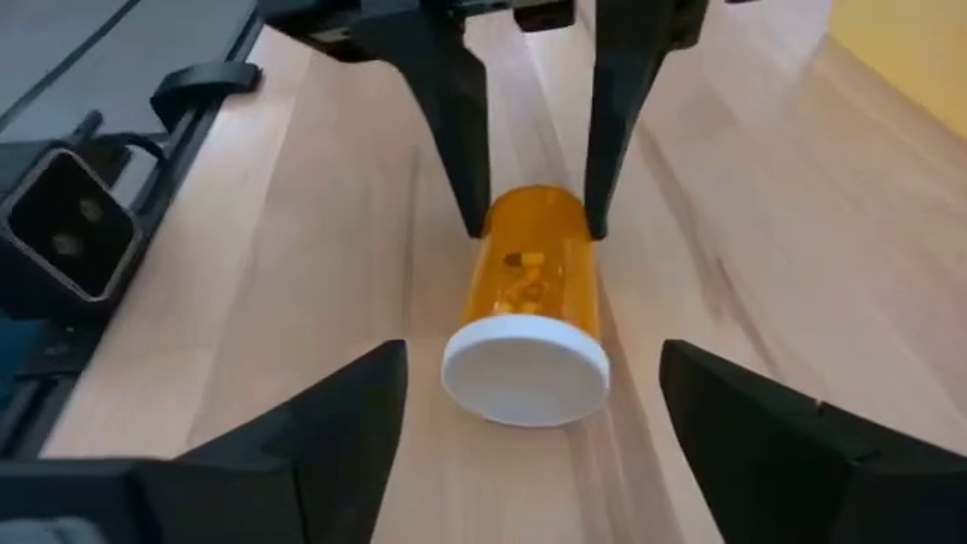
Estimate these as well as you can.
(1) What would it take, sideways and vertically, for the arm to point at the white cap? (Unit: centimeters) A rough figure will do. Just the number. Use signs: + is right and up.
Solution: 0, -1
